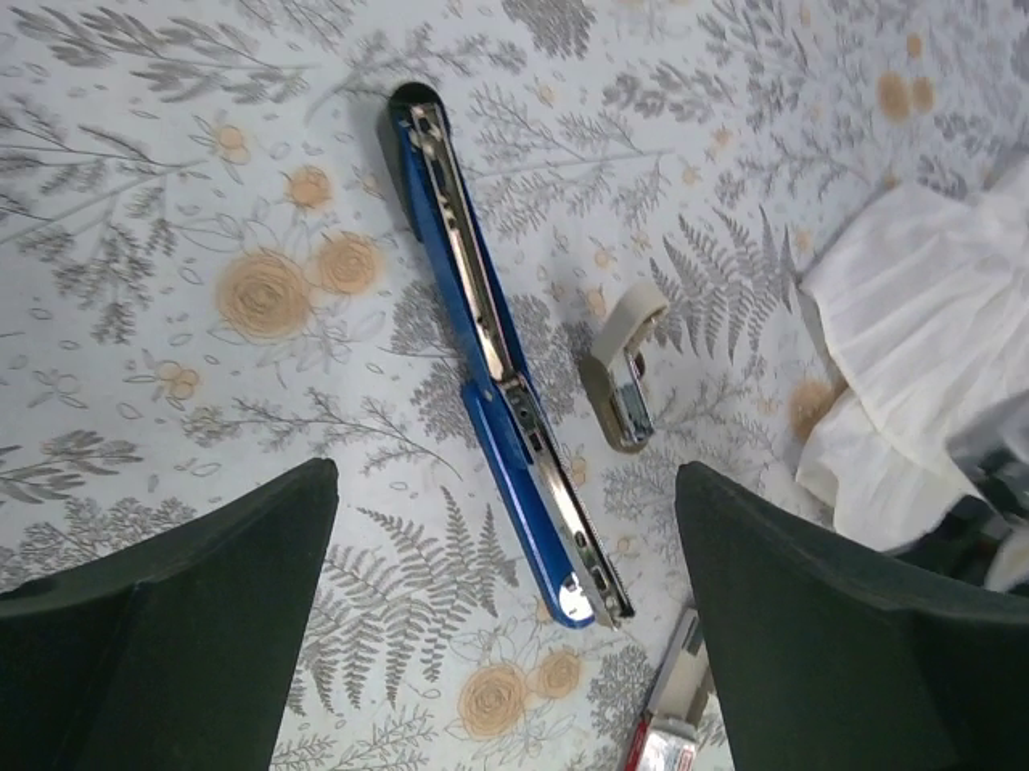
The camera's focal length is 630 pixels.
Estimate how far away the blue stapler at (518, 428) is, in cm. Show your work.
True size ≈ 28.5 cm
Edge pixels: (393, 94), (591, 620)
Apparent size = sqrt((591 - 393)^2 + (620 - 94)^2) = 562 px
Depth = focal length * true size / apparent size = 630 * 28.5 / 562 = 31.9 cm
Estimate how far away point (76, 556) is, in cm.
25.0
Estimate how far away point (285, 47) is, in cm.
28.6
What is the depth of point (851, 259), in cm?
44.2
